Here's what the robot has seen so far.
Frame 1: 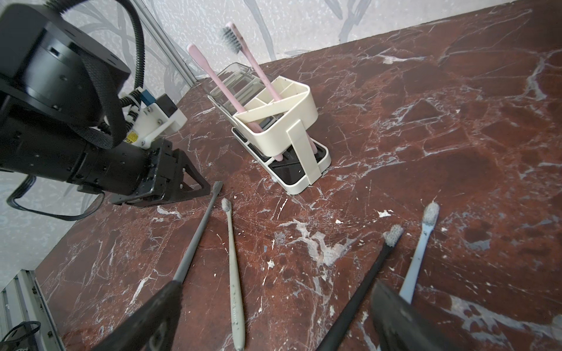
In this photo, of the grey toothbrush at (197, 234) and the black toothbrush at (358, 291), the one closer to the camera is the black toothbrush.
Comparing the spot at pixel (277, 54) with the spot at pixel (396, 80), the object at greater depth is the spot at pixel (277, 54).
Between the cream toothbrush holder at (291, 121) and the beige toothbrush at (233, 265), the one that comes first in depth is the cream toothbrush holder.
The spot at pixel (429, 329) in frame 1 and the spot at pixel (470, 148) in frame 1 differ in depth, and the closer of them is the spot at pixel (429, 329) in frame 1.
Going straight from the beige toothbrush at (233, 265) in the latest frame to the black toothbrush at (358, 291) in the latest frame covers 6in.
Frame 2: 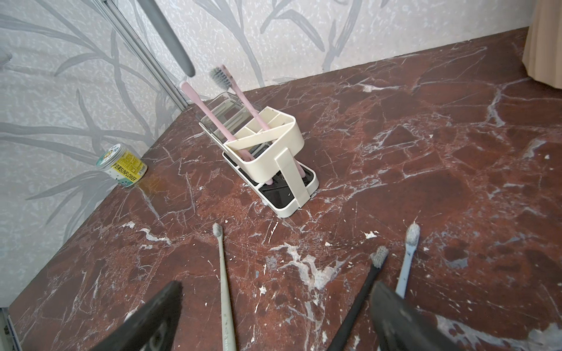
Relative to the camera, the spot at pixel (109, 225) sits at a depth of 19in.
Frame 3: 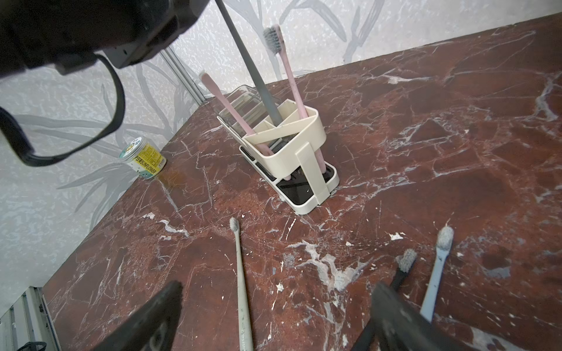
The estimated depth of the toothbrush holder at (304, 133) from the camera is 8in.
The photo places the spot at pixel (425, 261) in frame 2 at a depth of 8in.
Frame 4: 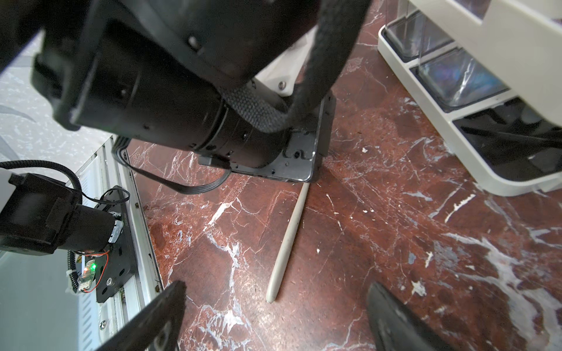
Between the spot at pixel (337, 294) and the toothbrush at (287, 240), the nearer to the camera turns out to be the spot at pixel (337, 294).
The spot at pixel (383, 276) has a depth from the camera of 7in.
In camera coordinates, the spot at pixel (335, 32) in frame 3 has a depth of 18in.
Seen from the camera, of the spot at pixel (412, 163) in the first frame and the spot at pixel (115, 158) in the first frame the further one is the spot at pixel (412, 163) in the first frame.
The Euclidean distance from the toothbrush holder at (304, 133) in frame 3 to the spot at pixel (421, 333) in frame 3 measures 7in.
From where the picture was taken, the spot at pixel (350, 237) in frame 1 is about 9in away.
